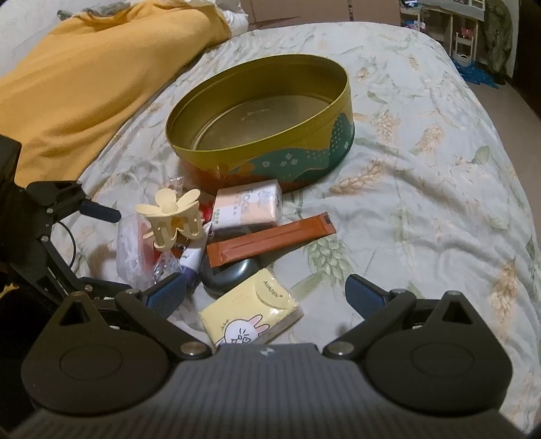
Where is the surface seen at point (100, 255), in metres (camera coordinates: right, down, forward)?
(-0.238, 0.059, 0.302)

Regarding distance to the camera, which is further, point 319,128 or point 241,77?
point 241,77

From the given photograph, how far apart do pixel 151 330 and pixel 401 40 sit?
32.63 inches

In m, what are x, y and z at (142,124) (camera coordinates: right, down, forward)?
(-0.285, -0.208, 0.500)

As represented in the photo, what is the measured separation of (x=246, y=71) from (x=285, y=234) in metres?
0.331

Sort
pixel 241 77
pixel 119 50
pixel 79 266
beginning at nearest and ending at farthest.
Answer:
pixel 79 266, pixel 241 77, pixel 119 50

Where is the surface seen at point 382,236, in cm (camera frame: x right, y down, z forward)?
(11.2, 2.1, 22.7)

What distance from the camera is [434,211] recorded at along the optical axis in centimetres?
22.1

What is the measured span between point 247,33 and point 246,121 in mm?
650

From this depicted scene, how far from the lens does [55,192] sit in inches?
8.06

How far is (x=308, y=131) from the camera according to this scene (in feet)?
0.813

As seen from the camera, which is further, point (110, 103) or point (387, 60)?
point (110, 103)

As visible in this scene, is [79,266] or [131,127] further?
[131,127]

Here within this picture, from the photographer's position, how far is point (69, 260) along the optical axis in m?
0.309

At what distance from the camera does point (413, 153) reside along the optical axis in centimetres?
27.2

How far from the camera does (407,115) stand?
31.9cm

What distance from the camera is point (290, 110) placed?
1.327 feet

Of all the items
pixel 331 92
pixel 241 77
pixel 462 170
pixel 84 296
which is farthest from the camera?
pixel 241 77

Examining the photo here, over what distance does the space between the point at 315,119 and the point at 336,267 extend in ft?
0.486

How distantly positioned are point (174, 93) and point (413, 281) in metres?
0.651

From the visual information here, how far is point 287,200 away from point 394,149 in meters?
0.148

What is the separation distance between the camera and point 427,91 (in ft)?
1.147

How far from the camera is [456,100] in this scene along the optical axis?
33.0 centimetres
